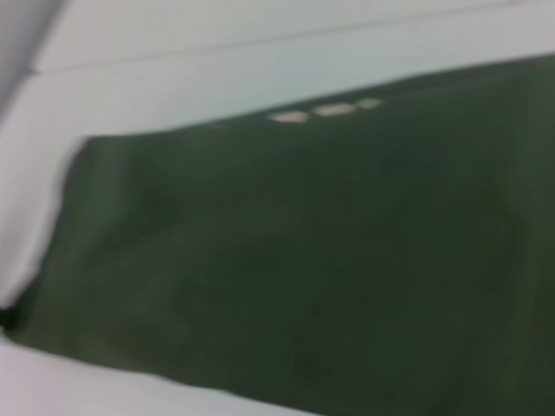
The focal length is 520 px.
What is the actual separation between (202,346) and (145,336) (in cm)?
6.2

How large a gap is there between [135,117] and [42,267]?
0.20m

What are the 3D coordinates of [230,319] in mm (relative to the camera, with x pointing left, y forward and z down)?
(40, 397, 83)

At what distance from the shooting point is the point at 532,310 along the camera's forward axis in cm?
28.2

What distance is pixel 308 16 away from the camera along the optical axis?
515mm

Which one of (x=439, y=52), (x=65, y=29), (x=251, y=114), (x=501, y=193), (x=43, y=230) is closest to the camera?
(x=501, y=193)

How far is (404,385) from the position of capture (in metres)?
0.30

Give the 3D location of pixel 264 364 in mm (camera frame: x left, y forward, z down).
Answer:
(13, 363, 107)

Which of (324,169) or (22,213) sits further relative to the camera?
(22,213)

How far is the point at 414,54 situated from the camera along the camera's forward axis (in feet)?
1.37

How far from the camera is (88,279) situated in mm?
507

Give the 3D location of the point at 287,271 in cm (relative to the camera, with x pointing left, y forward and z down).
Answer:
(-0.4, 38.6, 4.6)

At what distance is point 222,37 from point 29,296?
344 millimetres

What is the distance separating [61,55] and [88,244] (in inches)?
16.21

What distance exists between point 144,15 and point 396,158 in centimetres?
48.7

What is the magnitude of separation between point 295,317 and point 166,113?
0.32 m

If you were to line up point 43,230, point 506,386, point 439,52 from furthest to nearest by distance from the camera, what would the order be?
point 43,230, point 439,52, point 506,386

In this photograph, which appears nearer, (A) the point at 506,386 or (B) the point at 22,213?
(A) the point at 506,386

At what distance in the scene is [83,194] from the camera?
57.9 centimetres

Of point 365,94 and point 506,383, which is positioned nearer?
point 506,383

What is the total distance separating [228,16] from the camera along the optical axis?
596 mm

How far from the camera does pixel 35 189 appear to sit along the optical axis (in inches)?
26.16

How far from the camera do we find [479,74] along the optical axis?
0.37m
